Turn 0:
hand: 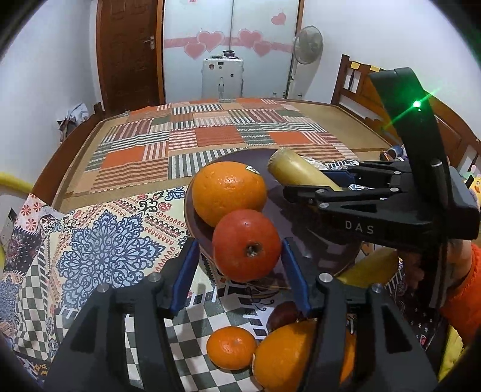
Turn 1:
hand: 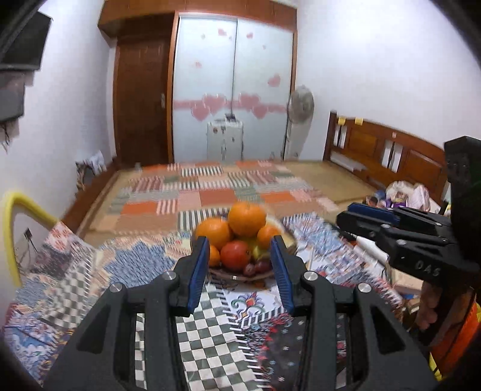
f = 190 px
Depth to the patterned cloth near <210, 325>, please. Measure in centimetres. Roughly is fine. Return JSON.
{"answer_cm": 20}
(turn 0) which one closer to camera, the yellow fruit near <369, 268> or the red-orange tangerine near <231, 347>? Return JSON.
{"answer": "red-orange tangerine"}
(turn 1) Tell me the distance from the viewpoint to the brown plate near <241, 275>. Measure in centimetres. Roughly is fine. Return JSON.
{"answer_cm": 26}
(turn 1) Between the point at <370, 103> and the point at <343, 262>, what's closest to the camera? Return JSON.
{"answer": "point at <343, 262>"}
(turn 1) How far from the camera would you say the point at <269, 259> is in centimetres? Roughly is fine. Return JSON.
{"answer_cm": 28}
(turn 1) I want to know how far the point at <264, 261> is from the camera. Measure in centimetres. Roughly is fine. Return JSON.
{"answer_cm": 28}
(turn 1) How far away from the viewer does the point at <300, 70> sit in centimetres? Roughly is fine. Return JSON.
{"answer_cm": 187}
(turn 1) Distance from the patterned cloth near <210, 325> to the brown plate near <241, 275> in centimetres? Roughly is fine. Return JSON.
{"answer_cm": 9}
